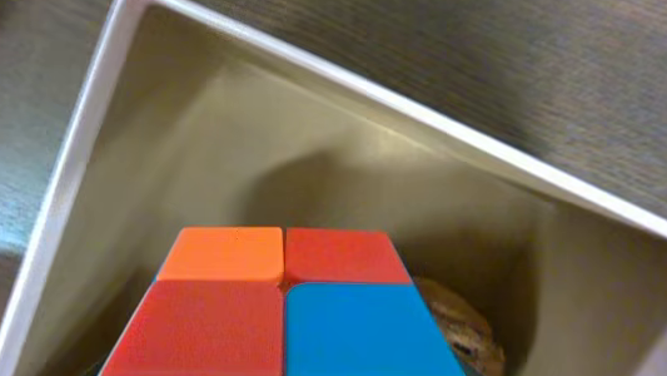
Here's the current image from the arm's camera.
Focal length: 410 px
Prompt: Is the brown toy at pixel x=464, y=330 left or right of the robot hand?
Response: right

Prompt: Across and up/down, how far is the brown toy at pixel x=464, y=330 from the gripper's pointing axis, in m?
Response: 0.071 metres to the right, 0.047 metres down

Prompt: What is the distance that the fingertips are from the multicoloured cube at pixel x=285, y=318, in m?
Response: 0.029 metres

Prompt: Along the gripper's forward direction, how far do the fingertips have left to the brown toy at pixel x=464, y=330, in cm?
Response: 5.0 centimetres

